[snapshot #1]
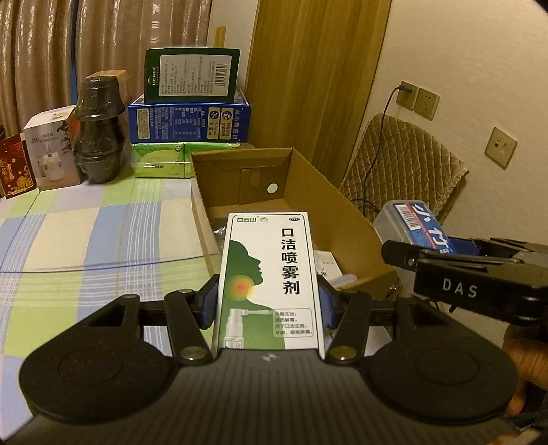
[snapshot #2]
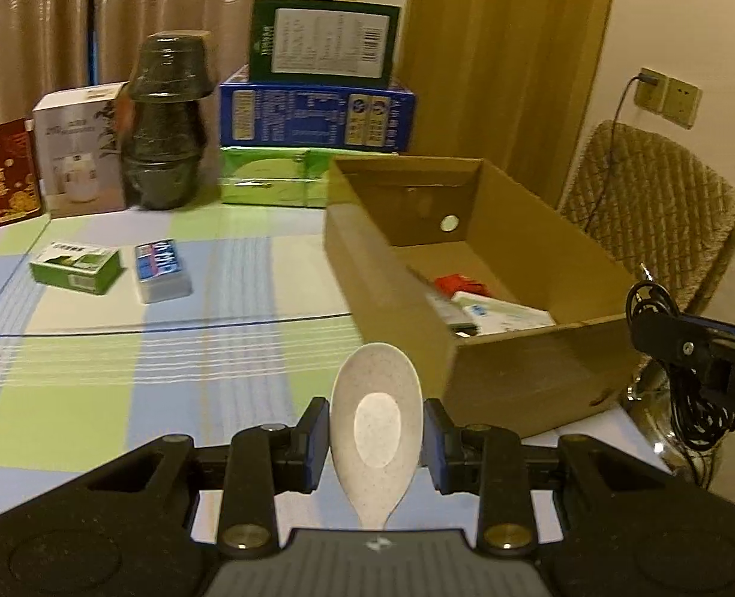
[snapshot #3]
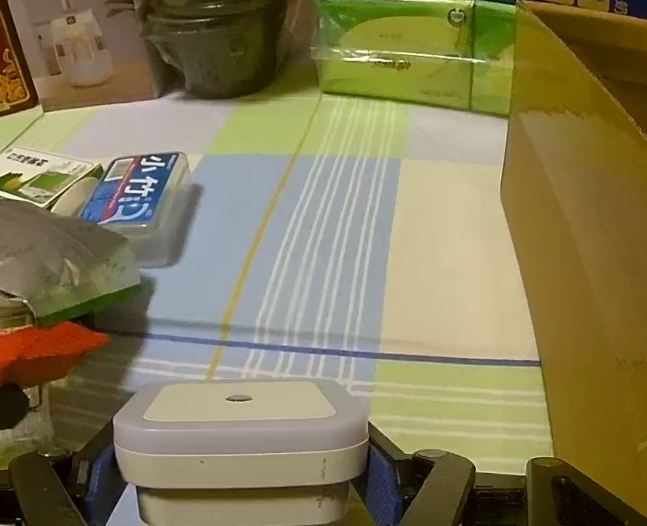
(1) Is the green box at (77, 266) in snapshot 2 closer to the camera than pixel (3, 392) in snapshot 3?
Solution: no
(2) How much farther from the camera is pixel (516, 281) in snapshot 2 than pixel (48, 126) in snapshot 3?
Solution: 7.6 centimetres
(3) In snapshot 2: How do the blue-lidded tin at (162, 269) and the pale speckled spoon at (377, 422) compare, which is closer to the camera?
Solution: the pale speckled spoon
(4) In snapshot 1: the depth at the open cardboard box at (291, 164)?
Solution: 51.0 centimetres
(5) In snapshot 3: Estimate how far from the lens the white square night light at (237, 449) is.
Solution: 9.7 centimetres
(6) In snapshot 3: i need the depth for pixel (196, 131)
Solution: 40.0 centimetres
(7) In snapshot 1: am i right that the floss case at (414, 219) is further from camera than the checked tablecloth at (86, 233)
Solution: no
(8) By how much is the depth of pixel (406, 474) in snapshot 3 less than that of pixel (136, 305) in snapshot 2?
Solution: 34.0 centimetres
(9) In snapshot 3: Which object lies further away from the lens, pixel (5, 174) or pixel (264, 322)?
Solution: pixel (5, 174)
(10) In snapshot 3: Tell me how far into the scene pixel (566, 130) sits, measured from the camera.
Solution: 18.5 centimetres
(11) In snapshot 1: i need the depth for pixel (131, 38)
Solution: 97.6 centimetres
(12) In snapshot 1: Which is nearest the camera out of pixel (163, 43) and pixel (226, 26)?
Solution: pixel (226, 26)
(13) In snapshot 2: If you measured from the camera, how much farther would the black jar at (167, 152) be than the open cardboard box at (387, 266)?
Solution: 21.1 centimetres
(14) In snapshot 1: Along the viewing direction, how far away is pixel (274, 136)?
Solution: 81.7 centimetres
